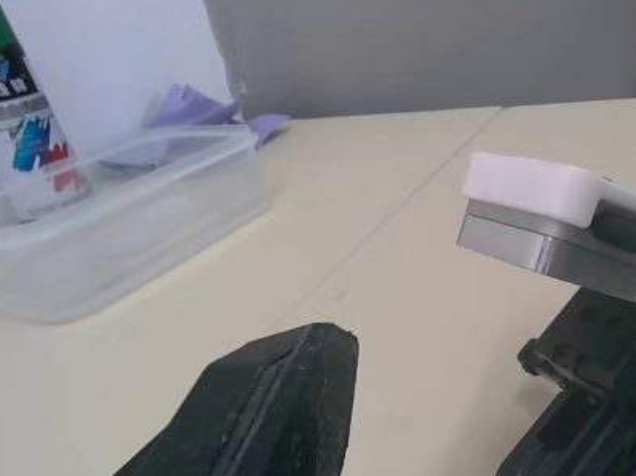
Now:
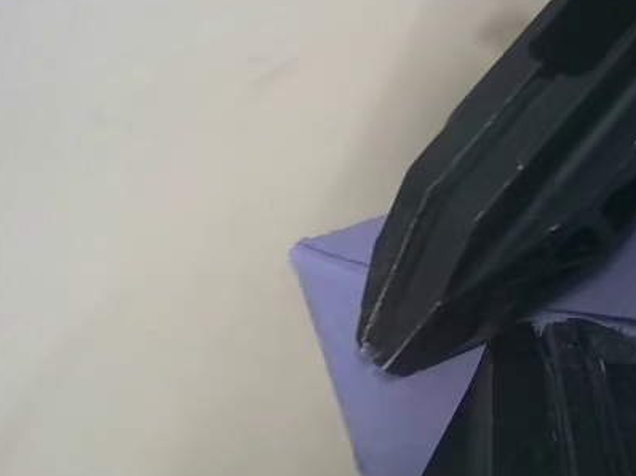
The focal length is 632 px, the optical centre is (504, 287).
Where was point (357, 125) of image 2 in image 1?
[442, 465]
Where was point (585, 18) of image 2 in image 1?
[558, 429]
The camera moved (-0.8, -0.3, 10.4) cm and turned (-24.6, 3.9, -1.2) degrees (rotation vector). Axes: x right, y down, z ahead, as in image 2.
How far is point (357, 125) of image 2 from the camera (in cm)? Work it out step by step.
Match in image 1: (442, 465)
Lens distortion: small
Without the rotation = (442, 465) rotated by (24.6, -3.9, 1.2) degrees = (399, 187)
Parallax in y = 187 - 125 = 62 px
Pixels from centre = 187 - 287 = -100 px
Depth = (focal length * move down - pixels from centre * move ahead) / parallax = (632 * (-0.3) - (-100) * 10.4) / 62 = (-189.6 - (-1040)) / 62 = 850.4 / 62 = 13.7 cm
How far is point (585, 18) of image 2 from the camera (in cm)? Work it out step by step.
Match in image 1: (558, 429)
Lens distortion: small
Without the rotation = (558, 429) rotated by (24.6, -3.9, 1.2) degrees = (514, 154)
Parallax in y = 154 - 18 = 136 px
Pixels from centre = 154 - 287 = -133 px
Depth = (focal length * move down - pixels from centre * move ahead) / parallax = (632 * (-0.3) - (-133) * 10.4) / 136 = (-189.6 - (-1383.2)) / 136 = 1193.6 / 136 = 8.8 cm
